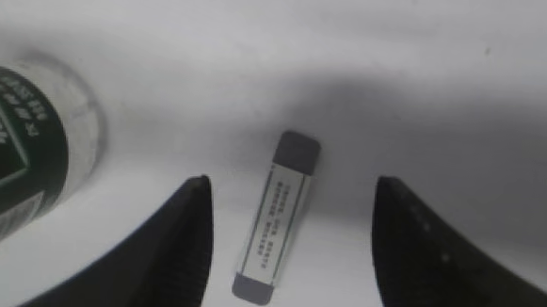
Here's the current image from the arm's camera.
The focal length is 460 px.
### Work out how the tool tip must move in its own frame to touch the bottle at 40,121. Use cm.
Left by 7.5 cm, then up by 1.5 cm, then forward by 2.8 cm.

